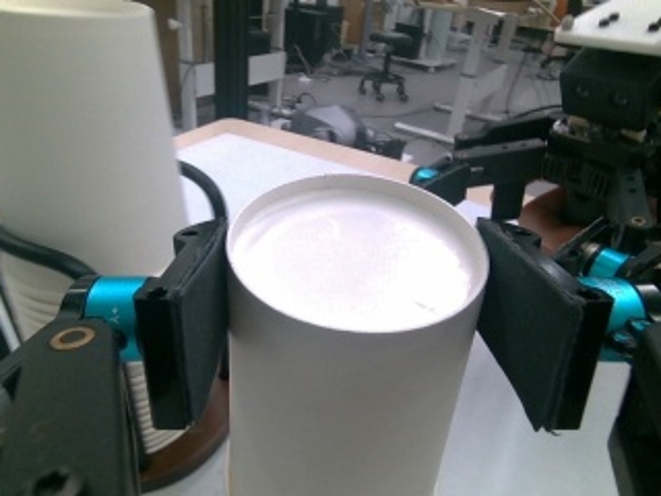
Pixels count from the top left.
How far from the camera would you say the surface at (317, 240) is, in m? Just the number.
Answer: 0.10
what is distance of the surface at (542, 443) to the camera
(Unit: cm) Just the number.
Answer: 26
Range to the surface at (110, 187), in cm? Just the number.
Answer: 14
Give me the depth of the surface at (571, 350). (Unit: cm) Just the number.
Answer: 7
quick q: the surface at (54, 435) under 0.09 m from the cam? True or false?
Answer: True.
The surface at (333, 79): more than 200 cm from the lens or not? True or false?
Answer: True.
